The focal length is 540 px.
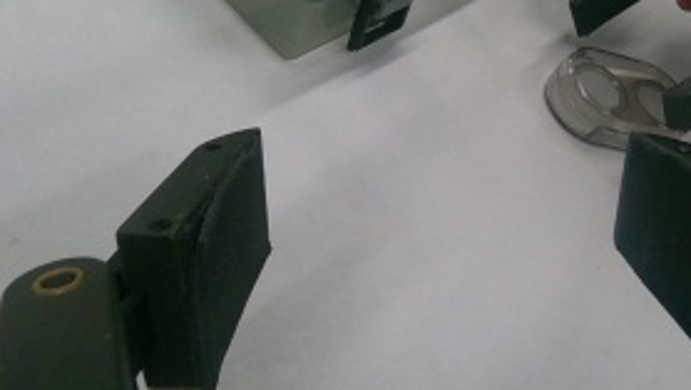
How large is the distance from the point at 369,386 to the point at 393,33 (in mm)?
136

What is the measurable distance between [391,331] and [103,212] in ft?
0.278

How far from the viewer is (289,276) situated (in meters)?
0.155

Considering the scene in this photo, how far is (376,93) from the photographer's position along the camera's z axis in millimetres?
197

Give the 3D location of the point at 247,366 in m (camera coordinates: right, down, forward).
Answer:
(-0.024, 0.043, 0.141)

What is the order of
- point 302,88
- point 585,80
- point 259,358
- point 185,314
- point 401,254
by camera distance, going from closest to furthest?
point 185,314 → point 259,358 → point 401,254 → point 302,88 → point 585,80

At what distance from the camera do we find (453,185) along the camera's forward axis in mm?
187

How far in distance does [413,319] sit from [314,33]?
100 mm

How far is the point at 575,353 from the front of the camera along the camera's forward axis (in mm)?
169

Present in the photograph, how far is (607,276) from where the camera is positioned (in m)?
0.187

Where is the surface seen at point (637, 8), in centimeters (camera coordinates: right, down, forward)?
(16.4, -10.4, 28.3)

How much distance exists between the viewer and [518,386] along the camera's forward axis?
15.9cm

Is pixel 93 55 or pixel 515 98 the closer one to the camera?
pixel 93 55

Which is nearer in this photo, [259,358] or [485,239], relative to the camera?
[259,358]

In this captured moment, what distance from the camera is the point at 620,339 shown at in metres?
0.176

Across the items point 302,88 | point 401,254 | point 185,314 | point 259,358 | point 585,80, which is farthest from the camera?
point 585,80

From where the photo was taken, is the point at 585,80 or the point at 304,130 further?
the point at 585,80

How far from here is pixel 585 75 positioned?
0.693ft

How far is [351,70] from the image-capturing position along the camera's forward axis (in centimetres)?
19.9

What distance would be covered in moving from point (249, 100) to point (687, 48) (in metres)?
0.247

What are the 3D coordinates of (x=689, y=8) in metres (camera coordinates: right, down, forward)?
(0.174, -0.094, 0.252)

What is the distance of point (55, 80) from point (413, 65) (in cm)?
12.3

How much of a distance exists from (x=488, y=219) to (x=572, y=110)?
65 millimetres
